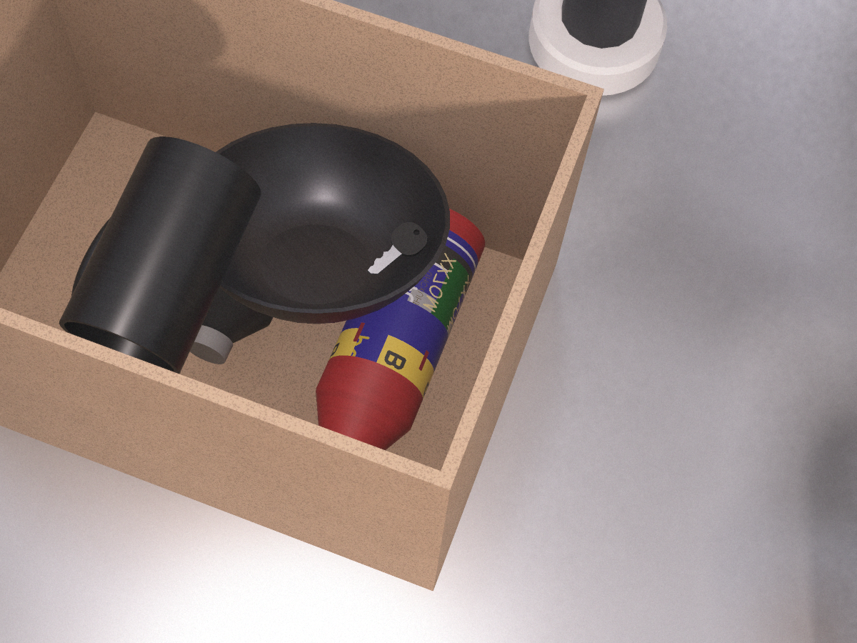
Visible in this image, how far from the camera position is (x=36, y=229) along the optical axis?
0.931m

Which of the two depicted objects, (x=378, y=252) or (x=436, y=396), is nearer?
(x=378, y=252)

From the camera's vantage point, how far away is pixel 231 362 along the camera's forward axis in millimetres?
892

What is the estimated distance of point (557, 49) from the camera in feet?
3.202

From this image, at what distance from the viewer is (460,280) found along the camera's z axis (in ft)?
2.845

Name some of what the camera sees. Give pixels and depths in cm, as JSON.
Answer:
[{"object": "bowl", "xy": [331, 222], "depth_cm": 84.3}, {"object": "bottle", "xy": [397, 348], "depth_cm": 82.7}]

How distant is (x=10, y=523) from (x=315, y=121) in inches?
13.30

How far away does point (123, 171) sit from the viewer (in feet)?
3.130

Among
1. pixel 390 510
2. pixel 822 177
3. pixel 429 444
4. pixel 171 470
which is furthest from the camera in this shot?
pixel 822 177

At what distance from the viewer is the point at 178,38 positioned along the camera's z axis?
0.842 metres

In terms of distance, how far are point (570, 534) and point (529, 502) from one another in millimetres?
34

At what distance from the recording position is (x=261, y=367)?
891 mm

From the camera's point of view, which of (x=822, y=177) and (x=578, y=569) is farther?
(x=822, y=177)

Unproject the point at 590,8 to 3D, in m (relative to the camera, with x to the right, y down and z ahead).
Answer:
(0.121, -0.232, 0.942)

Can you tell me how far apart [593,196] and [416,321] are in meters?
0.206

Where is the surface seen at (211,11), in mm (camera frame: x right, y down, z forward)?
(-137, -196, 800)

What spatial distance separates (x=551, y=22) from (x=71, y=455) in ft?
1.590

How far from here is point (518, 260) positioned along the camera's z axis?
3.063 feet
